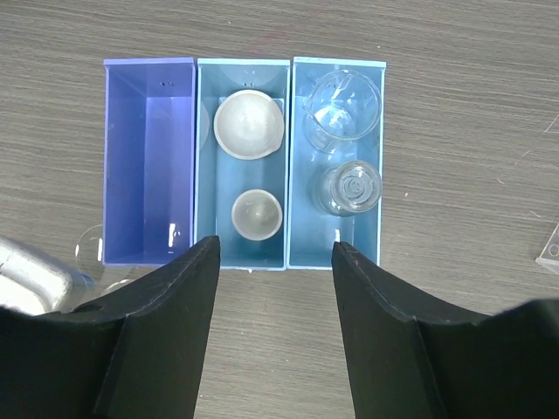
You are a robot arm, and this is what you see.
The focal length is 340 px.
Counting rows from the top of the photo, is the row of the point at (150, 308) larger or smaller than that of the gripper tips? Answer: larger
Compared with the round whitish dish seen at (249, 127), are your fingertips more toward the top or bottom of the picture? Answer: bottom
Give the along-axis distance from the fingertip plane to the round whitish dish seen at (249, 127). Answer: ~184 mm
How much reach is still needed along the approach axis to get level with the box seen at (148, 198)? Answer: ~145 mm
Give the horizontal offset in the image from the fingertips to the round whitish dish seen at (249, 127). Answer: left 28 mm
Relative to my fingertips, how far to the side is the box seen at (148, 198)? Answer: left 130 mm
